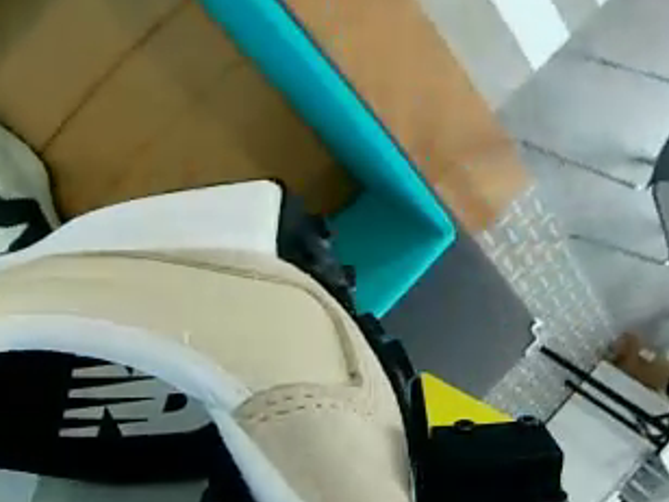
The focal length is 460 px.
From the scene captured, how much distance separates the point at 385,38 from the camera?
1.09 m

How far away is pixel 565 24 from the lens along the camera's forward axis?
1254 mm

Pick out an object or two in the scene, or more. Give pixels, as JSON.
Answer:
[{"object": "shoe", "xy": [98, 305]}]

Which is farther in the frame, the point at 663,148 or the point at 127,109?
the point at 663,148

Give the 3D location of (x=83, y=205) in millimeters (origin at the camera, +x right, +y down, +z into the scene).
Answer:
(-196, -31, 317)

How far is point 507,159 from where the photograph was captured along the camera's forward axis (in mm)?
1339

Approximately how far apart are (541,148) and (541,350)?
81.1 cm

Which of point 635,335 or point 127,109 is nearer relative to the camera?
point 127,109

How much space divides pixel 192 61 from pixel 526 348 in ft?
1.60

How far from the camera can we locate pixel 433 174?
1.27 metres

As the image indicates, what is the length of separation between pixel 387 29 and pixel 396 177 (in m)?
0.99

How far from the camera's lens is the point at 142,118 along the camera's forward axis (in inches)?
12.17

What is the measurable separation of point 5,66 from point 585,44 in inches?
64.63

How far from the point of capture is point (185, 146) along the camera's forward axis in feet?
1.07

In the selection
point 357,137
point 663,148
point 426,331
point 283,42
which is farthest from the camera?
point 663,148

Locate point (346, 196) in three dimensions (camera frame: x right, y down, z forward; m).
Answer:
(0.010, -0.045, 0.377)

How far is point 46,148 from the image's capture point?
293 millimetres

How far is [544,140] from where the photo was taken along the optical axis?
1373mm
